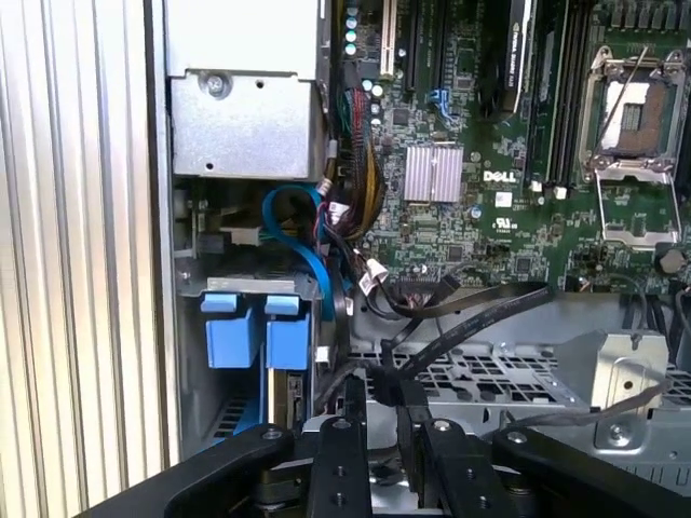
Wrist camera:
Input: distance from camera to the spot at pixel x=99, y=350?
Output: 380 mm
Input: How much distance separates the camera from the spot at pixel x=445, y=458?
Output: 99 mm
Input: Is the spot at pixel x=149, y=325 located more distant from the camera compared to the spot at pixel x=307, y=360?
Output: yep
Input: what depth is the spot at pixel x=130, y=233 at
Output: 365 mm
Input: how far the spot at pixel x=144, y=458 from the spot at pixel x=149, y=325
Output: 132 mm
